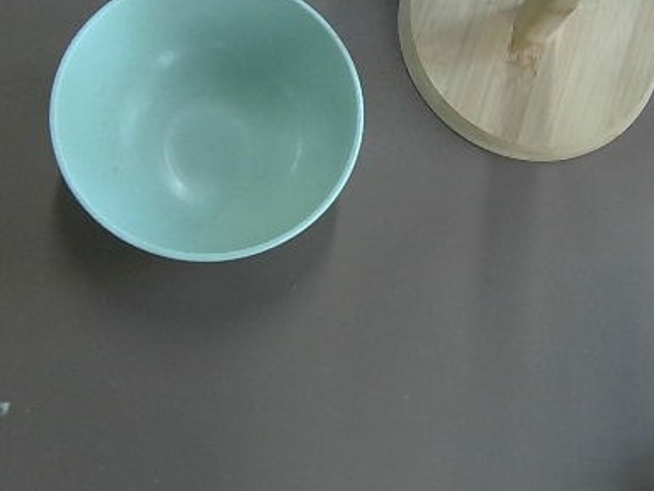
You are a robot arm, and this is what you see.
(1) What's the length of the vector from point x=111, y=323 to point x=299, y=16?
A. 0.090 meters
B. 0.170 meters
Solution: B.
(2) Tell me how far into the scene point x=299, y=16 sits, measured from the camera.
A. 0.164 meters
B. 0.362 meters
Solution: B.
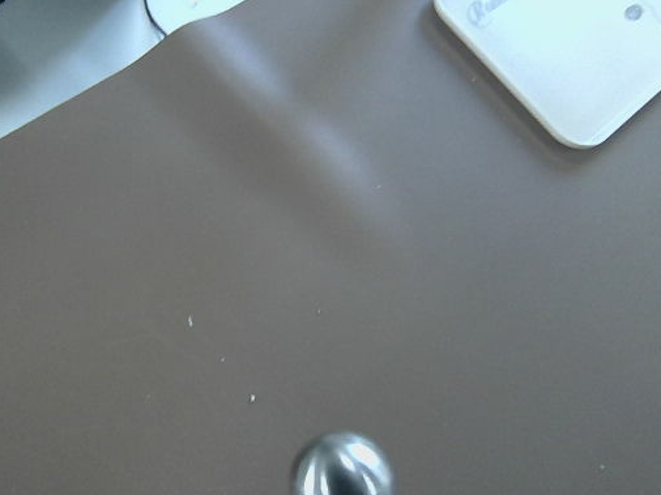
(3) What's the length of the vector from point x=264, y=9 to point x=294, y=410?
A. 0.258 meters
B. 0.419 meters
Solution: B.
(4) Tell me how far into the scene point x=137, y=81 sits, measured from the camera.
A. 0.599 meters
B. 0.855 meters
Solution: A.
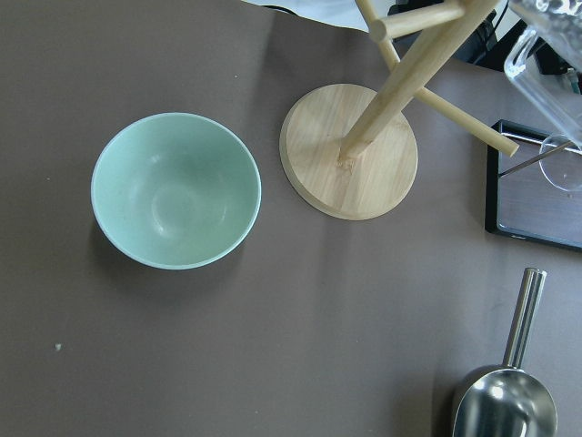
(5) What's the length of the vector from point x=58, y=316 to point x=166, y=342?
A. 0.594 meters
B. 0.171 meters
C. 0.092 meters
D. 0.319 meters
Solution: C.
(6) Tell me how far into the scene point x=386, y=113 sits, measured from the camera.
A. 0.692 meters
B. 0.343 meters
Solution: B.
